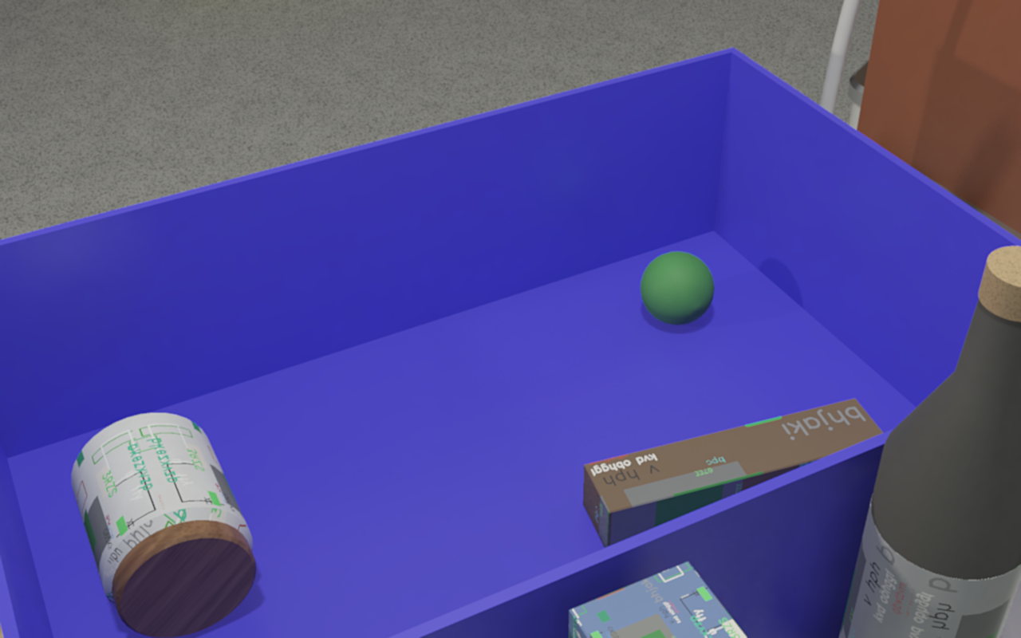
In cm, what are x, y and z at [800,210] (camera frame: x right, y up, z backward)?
(22.0, 8.2, -93.3)

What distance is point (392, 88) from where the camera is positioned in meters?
2.618

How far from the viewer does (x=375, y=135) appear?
2.460m

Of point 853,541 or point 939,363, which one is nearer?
point 853,541

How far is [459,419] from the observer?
876 millimetres

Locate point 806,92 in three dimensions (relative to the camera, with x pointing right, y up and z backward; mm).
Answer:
(619, 474, -2568)

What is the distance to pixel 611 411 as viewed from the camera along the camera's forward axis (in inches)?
34.61

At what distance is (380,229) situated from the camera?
892 millimetres

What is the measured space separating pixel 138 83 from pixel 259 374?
1.930 metres

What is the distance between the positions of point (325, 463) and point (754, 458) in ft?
0.949

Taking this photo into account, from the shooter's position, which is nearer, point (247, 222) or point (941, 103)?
point (247, 222)

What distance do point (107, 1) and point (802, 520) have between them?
278.2 centimetres

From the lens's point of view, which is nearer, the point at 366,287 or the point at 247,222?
the point at 247,222

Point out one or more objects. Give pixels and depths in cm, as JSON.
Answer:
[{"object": "ball", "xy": [677, 288], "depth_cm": 91.8}]

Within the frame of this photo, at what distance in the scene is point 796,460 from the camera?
78.3 cm

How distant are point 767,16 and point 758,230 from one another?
201.2cm

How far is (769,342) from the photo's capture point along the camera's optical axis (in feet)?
3.072

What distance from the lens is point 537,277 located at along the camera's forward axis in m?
0.991
